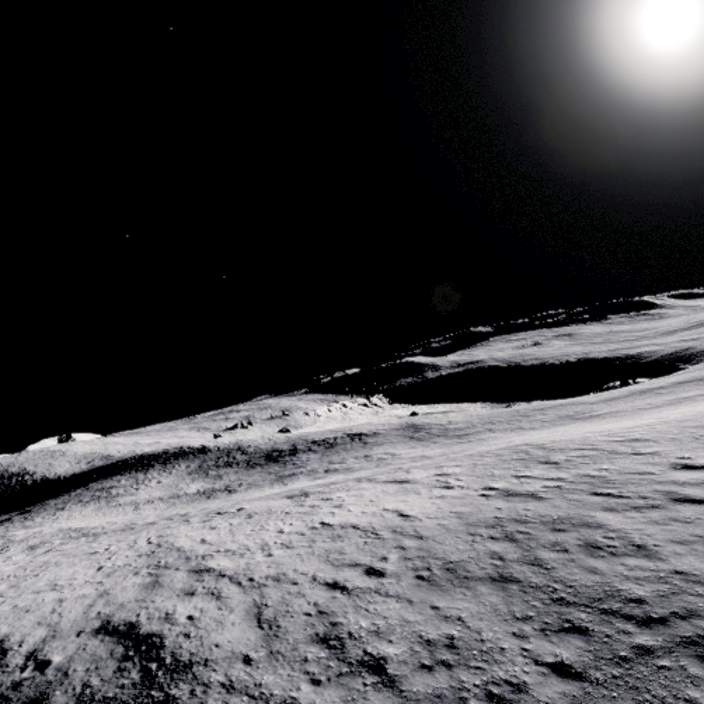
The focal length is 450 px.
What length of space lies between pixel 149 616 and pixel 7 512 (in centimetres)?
9321

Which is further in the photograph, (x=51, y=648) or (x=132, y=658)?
(x=51, y=648)

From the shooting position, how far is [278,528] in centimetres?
1686

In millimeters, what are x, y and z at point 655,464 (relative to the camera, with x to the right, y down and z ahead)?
(10727, 4084, 14818)

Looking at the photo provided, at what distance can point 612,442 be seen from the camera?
784 inches

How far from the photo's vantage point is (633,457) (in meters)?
16.3

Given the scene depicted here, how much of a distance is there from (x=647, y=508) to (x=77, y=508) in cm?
6544

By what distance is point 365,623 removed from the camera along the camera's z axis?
9.11 meters

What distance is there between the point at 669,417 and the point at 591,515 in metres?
20.0

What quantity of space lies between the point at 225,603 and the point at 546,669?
7857 mm

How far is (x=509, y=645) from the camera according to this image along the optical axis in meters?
7.48

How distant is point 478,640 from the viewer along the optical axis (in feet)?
25.6

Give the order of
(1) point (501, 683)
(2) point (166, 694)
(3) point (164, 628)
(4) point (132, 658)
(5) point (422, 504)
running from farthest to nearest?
(5) point (422, 504) > (3) point (164, 628) > (4) point (132, 658) > (2) point (166, 694) > (1) point (501, 683)

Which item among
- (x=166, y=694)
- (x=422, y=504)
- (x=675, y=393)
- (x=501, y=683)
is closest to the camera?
(x=501, y=683)

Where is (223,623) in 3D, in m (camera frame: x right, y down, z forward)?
(-2.94, 6.38, 10.34)

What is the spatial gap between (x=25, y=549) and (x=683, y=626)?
46.1m

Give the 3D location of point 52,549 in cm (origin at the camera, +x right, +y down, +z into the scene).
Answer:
(-2232, 1512, 3481)

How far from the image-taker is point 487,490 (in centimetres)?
1597

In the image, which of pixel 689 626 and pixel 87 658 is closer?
pixel 689 626

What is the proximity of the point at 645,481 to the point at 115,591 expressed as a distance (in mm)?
16554

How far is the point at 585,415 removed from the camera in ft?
150

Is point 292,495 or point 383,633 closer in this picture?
point 383,633

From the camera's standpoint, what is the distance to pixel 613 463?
16081 mm
